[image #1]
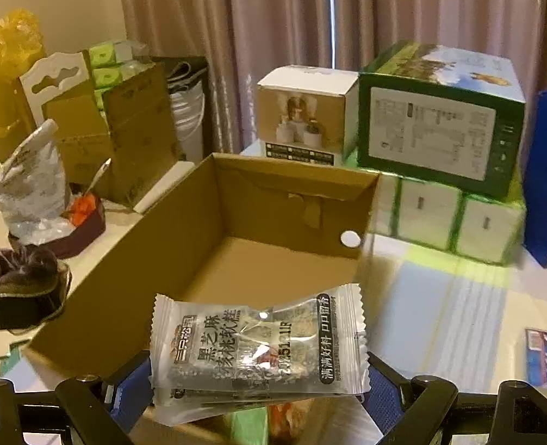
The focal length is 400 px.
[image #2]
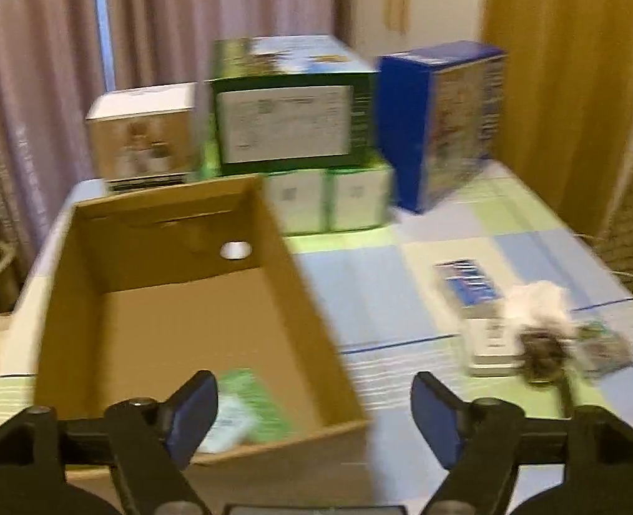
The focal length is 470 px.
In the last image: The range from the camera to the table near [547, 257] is 60.6 cm.
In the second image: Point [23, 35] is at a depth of 118.7 cm.
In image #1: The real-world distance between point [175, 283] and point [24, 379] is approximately 21.5 cm.
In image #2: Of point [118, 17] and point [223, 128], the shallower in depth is point [223, 128].
